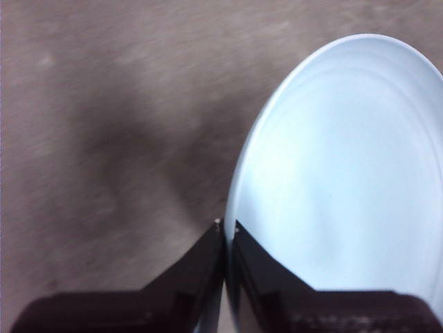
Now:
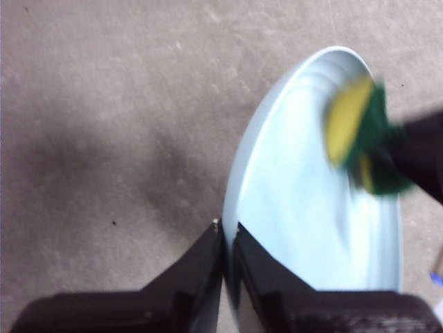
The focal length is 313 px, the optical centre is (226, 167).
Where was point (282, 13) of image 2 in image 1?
out of view
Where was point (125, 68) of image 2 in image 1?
[236, 50]
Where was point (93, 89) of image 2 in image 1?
[207, 70]
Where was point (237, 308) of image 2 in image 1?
on the gripper
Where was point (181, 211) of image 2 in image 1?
hidden
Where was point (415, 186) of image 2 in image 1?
out of view
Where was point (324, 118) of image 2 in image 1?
moved
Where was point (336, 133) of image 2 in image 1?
out of view
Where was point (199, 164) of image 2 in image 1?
hidden
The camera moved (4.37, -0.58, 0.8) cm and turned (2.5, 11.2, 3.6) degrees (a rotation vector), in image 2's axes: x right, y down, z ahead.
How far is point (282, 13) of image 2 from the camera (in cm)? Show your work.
Same point in image 1: out of view, so can't triangulate
Depth: about 47.0 cm
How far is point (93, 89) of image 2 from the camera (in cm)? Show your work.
Same point in image 1: (207, 70)
Lens distortion: small
With the camera's turn undone = (207, 70) rotated by (-2.5, -11.2, -3.6) degrees = (139, 85)
Disparity in x = 139 - 93 = 46 px
Pixels from centre = 139 - 226 = -87 px
Depth = (focal length * move right - pixels from centre * move ahead) / disparity = (313 * 4.37 - (-87) * 0.8) / 46 = (1367.81 - (-69.6)) / 46 = 1437.41 / 46 = 31.2 cm
